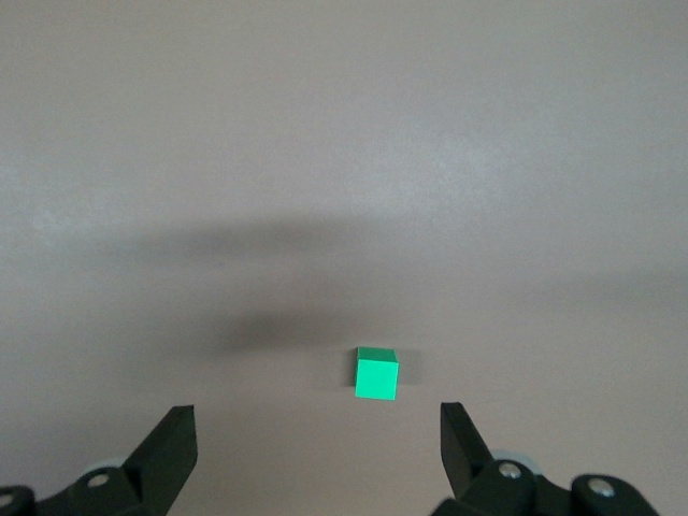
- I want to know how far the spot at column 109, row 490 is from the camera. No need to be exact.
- Approx. 4 inches.
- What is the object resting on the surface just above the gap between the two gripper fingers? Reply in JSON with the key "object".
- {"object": "green cube"}
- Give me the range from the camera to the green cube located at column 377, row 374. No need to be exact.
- Approx. 14 inches.
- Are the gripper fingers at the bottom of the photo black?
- Yes, the gripper fingers are black.
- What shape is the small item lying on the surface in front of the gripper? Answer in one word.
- Cube
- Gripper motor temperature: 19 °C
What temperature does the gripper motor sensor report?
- The gripper motor sensor reports 19 °C.
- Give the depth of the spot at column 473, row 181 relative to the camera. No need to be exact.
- Approx. 15 inches.
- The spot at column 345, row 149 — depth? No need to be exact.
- Approx. 14 inches.
